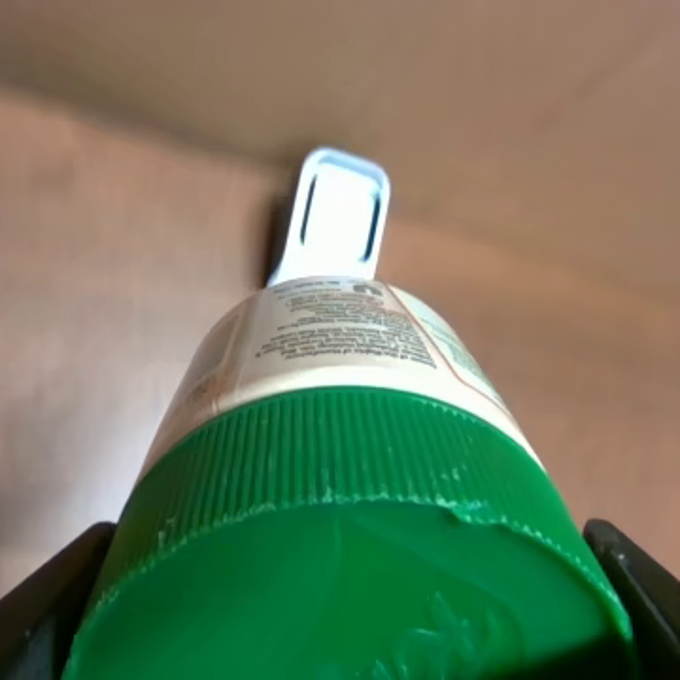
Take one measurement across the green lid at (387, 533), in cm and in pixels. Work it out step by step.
Actual span ~ 5.3 cm
Opposite edges: (118, 533), (577, 533)
Span in the image = 577 - 118 = 459 px
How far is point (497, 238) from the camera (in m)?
0.734
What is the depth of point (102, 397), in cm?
49.6
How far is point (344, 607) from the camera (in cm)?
6.4
